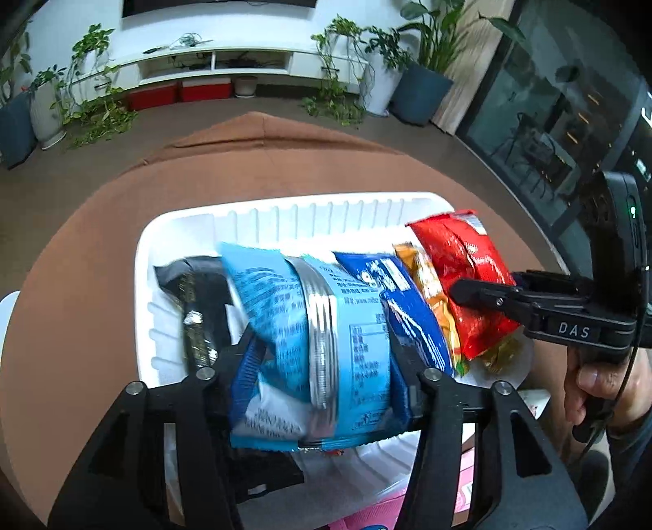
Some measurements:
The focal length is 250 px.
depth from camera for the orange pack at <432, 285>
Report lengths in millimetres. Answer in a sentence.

In camera coordinates, the orange pack at <432, 285> has a depth of 201 millimetres.

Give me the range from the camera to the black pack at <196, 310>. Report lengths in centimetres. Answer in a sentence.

The black pack at <196, 310> appears at a camera distance of 15.9 centimetres.

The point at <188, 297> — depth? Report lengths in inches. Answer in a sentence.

In camera coordinates, the point at <188, 297> has a depth of 6.4 inches.

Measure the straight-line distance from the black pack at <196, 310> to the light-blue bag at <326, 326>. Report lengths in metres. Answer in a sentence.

Measured in 3D, the distance from the black pack at <196, 310> to the light-blue bag at <326, 326> is 0.115 metres.

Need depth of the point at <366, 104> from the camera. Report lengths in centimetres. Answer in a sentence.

The camera is separated from the point at <366, 104> by 173.6 centimetres.

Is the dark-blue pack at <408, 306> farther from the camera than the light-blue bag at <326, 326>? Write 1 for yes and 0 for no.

1

